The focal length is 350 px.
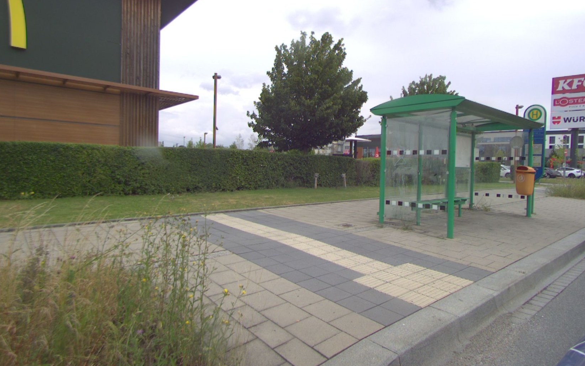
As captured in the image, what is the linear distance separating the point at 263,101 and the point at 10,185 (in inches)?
358

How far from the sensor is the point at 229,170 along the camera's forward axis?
484 inches

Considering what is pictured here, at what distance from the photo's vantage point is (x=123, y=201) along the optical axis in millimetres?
8832

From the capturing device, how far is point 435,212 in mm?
8925

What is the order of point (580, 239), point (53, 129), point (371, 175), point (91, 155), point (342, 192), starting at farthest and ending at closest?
point (371, 175) → point (53, 129) → point (342, 192) → point (91, 155) → point (580, 239)

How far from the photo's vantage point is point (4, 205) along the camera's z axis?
7732 mm

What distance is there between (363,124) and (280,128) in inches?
139

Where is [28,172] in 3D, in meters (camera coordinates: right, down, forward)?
(-6.47, -0.26, 8.77)

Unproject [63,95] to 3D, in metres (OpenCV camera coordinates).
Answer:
(-9.16, -3.38, 14.21)

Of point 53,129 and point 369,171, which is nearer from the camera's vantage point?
point 53,129

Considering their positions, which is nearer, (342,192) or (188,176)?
(188,176)

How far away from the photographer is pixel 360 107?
51.2ft

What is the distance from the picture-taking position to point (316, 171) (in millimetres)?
14766

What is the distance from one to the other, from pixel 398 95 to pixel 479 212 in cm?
429

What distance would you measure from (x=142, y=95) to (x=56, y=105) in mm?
3321

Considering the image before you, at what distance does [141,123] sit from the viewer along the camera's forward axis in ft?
53.0

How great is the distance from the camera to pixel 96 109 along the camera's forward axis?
588 inches

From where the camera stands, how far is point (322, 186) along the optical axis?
14.9 meters

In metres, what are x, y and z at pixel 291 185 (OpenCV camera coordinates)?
(-0.03, 0.09, 14.21)

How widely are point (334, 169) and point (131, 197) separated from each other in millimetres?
8563

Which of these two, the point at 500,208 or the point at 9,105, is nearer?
the point at 500,208

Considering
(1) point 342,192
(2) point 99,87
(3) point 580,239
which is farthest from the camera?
(2) point 99,87

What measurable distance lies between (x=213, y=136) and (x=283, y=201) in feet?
35.5
